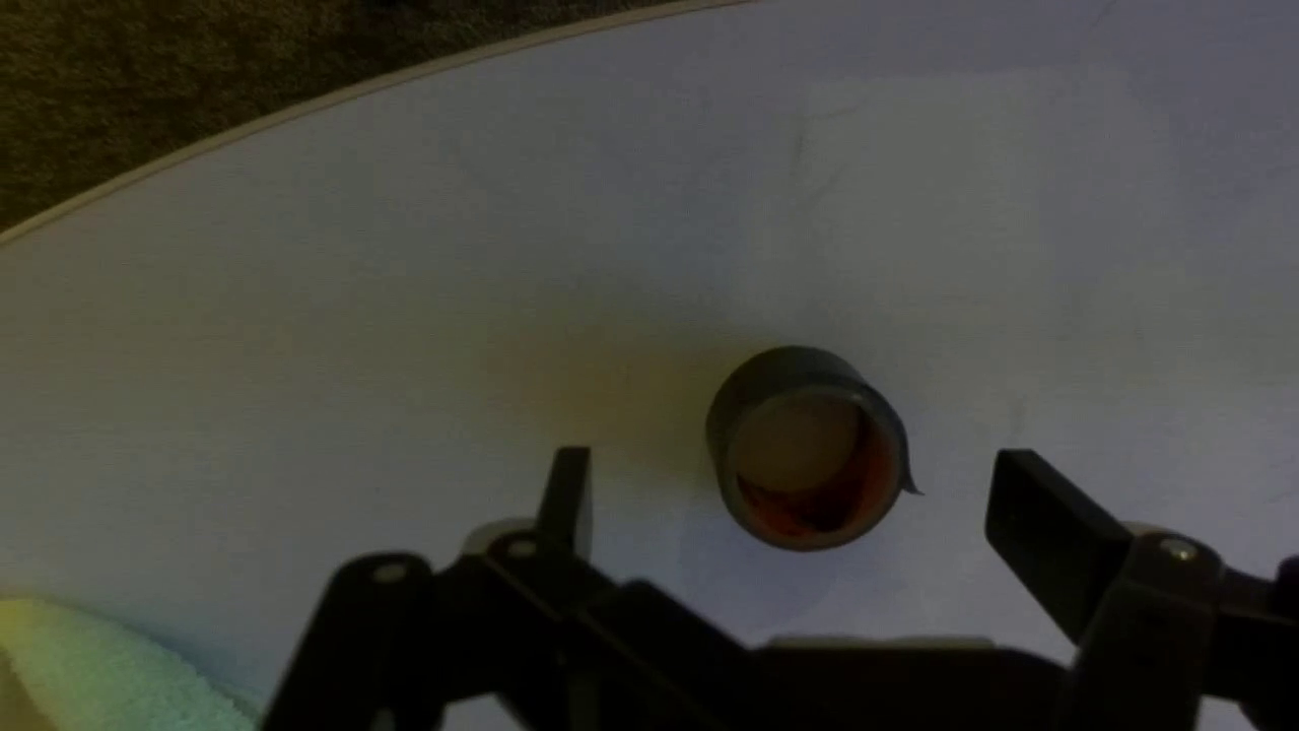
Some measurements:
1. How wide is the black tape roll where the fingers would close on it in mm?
48
